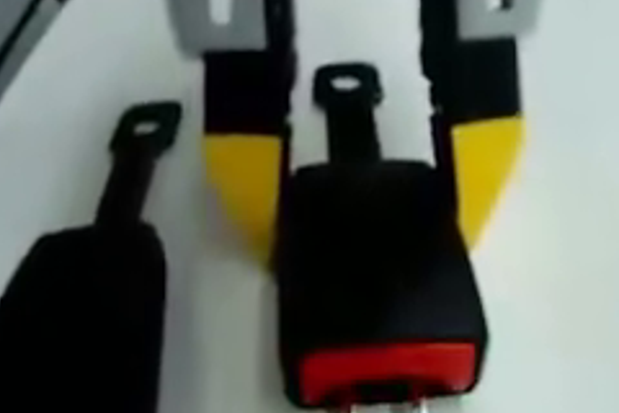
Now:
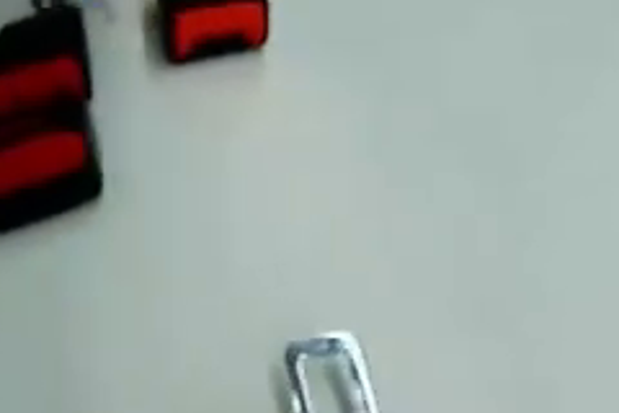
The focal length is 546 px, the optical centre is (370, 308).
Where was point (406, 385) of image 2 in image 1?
out of view
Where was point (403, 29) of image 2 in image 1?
out of view
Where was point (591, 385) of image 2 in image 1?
out of view
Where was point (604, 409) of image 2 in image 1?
out of view
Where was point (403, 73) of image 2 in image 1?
out of view
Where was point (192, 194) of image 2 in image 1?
out of view
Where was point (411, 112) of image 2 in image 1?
out of view
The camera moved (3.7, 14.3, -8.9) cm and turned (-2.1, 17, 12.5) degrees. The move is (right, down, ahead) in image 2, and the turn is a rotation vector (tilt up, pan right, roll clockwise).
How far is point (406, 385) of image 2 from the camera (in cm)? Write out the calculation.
Match in image 1: out of view, so can't triangulate
Depth by eye: about 17.1 cm
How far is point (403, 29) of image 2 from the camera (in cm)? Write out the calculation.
Match in image 1: out of view, so can't triangulate
Depth by eye: about 27.5 cm
